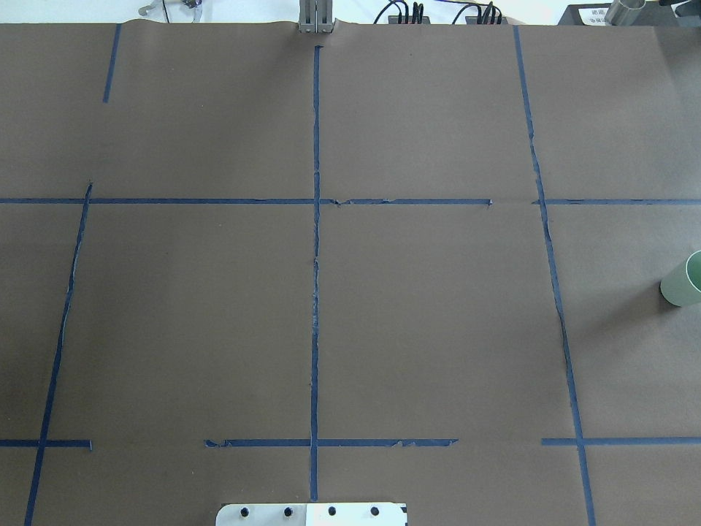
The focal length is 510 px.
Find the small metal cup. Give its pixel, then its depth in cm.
(621, 12), 107.5 cm
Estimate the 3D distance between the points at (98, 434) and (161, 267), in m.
0.275
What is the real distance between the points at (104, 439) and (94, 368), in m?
0.109
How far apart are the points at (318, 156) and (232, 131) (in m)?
0.169
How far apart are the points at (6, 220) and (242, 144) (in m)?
0.432
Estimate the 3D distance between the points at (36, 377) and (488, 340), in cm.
71.5
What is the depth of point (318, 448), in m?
0.757
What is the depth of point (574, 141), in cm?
94.0
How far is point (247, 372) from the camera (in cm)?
79.1
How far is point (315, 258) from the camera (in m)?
0.860
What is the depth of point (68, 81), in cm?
98.4
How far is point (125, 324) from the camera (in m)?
0.819
